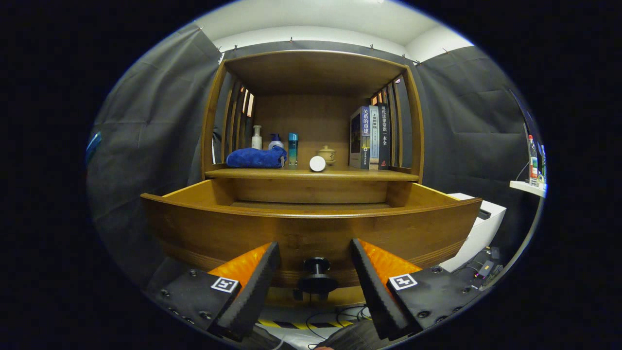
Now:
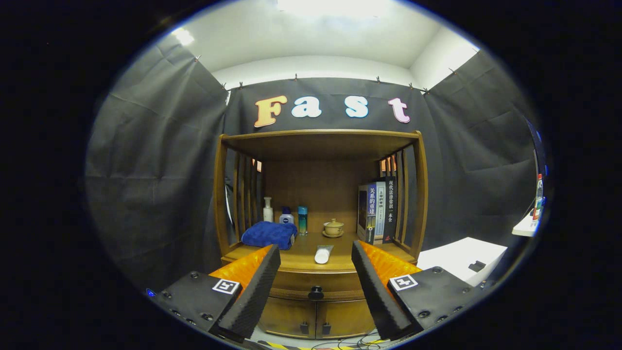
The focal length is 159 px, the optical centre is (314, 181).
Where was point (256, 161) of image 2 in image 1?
[249, 93]
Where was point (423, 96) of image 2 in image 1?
[415, 66]
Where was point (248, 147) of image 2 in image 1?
[243, 68]
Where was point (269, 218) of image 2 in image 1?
[257, 146]
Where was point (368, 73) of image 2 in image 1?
[362, 42]
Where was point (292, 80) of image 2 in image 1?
[286, 42]
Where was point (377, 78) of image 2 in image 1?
[371, 46]
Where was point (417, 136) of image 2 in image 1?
[405, 66]
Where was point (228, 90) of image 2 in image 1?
[222, 52]
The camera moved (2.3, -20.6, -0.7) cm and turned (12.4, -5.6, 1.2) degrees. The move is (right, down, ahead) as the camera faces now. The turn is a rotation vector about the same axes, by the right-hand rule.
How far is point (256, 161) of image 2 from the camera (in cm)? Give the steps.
In image 1: (249, 93)
Lens distortion: too large to triangulate
Estimated depth ≈ 67.7 cm
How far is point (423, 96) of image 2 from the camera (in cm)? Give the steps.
In image 1: (415, 66)
Lens distortion: too large to triangulate
Estimated depth ≈ 117.9 cm
